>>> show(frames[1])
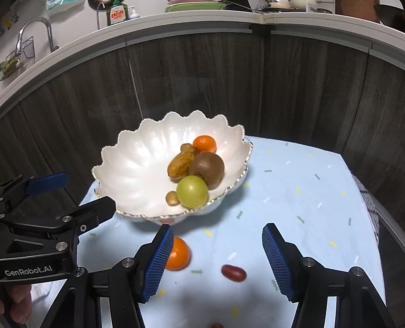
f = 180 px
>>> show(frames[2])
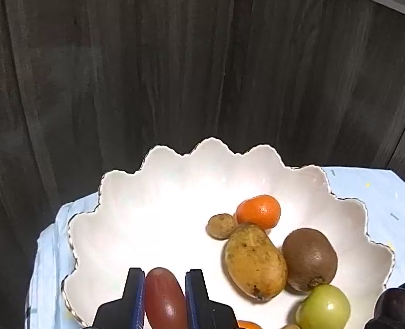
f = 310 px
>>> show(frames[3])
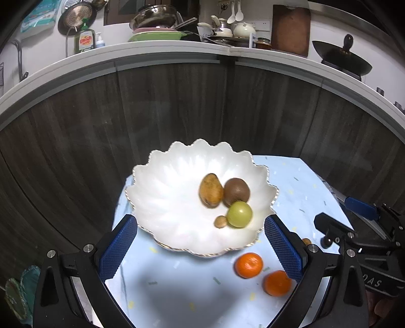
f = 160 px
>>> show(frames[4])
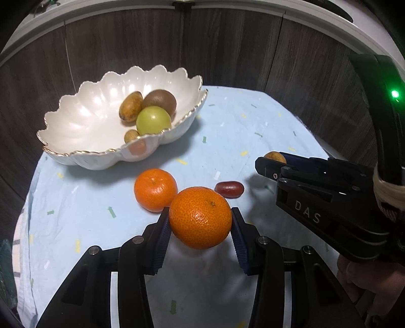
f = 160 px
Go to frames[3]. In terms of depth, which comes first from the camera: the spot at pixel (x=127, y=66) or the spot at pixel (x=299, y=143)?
spot at pixel (x=127, y=66)
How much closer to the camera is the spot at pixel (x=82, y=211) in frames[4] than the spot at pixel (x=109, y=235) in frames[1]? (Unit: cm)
11.3
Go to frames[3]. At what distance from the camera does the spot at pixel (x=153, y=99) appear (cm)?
41.9
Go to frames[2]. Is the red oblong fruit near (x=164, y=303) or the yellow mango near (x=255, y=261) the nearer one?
red oblong fruit
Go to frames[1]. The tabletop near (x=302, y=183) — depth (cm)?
29.6
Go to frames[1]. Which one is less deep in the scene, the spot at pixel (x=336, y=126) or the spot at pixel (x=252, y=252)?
spot at pixel (x=252, y=252)
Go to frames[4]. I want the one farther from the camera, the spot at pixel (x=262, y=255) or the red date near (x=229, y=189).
red date near (x=229, y=189)
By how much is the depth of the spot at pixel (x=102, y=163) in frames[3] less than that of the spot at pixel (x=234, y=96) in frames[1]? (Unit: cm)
20.8
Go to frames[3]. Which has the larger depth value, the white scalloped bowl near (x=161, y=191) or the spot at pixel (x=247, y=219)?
white scalloped bowl near (x=161, y=191)
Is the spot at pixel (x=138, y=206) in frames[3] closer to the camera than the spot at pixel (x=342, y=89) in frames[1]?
Yep
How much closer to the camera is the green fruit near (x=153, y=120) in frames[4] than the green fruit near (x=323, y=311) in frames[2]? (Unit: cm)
2.9
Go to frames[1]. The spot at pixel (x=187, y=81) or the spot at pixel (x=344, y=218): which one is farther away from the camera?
spot at pixel (x=187, y=81)
